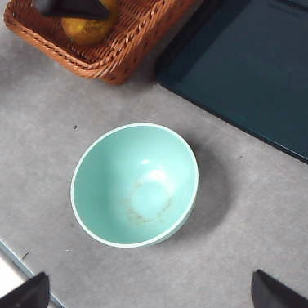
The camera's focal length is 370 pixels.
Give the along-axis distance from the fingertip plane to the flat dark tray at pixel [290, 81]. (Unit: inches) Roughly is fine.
For the fingertips to be even with the flat dark tray at pixel [290, 81], the arm must advance 11 in.

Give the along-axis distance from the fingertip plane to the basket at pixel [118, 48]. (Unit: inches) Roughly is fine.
For the fingertips to be even with the basket at pixel [118, 48], the arm must advance 12 in.

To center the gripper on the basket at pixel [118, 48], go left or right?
Compared with the jaws, the basket at pixel [118, 48] is off to the left.

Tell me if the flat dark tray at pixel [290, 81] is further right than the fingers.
Yes

